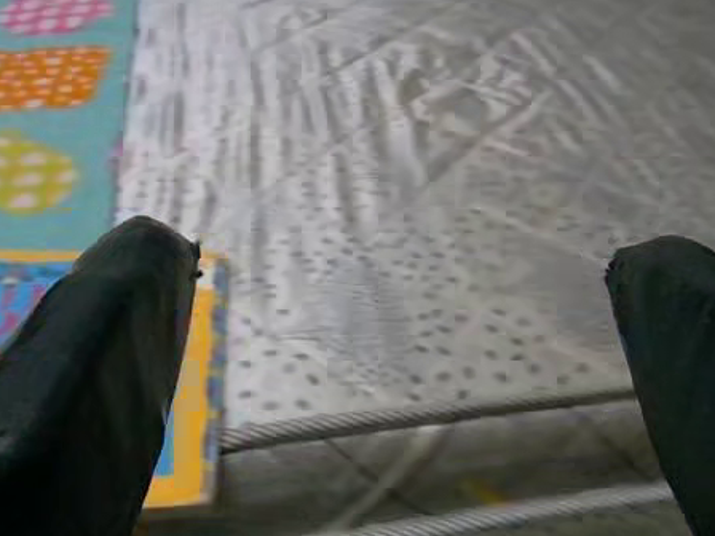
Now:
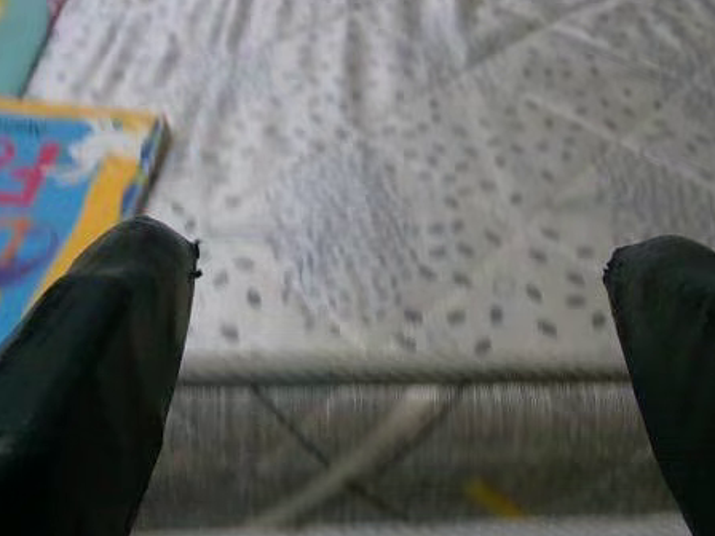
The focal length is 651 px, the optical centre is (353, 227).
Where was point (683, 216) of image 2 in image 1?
[586, 290]
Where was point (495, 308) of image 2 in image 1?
[468, 368]
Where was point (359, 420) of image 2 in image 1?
[392, 451]
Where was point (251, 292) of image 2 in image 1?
[310, 376]
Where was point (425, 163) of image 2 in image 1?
[408, 268]
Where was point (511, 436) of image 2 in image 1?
[488, 449]
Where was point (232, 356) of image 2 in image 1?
[306, 419]
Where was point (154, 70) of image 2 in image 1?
[201, 213]
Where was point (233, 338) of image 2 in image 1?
[305, 407]
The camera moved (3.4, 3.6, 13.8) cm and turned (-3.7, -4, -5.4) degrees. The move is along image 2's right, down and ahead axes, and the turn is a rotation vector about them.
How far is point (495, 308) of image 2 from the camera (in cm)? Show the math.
Match in image 1: (468, 368)
Lens distortion: small
Corrected for the turn = (468, 368) rotated by (3.7, 4, 5.4) degrees = (502, 339)
Parallax in y = 339 - 308 = 31 px
Pixels from centre = 339 - 227 = 112 px
Depth = (focal length * move down - pixels from centre * move ahead) / parallax = (651 * 3.6 - 112 * 13.8) / 31 = (2343.6 - 1545.6) / 31 = 798 / 31 = 25.7 cm
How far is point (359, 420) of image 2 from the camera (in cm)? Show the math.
Match in image 1: (392, 451)
Lens distortion: small
Corrected for the turn = (392, 451) rotated by (3.7, 4, 5.4) degrees = (418, 411)
Parallax in x = 418 - 359 = 59 px
Pixels from centre = 418 - 353 = 65 px
Depth = (focal length * move right - pixels from centre * move ahead) / parallax = (651 * 3.4 - 65 * 13.8) / 59 = (2213.4 - 897) / 59 = 1316.4 / 59 = 22.3 cm
